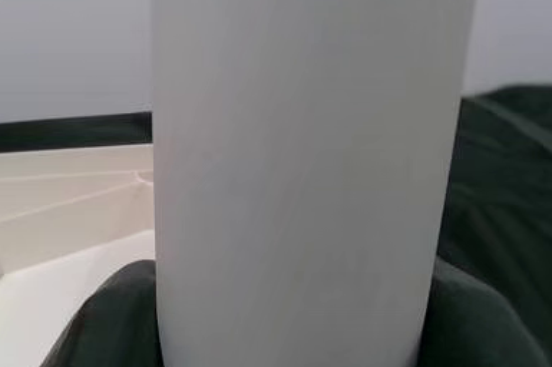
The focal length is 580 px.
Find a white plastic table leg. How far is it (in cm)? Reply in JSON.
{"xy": [313, 5], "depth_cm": 5.4}
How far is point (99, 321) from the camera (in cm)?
7.0
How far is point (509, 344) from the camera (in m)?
0.063
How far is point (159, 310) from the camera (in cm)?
7.2
